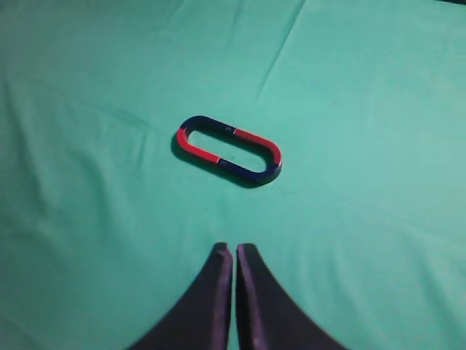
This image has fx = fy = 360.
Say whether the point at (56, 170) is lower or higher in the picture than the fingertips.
Higher
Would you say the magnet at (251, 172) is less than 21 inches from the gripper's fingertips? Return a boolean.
True
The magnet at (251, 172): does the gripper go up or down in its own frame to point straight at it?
Down
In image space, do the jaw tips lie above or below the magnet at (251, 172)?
Below
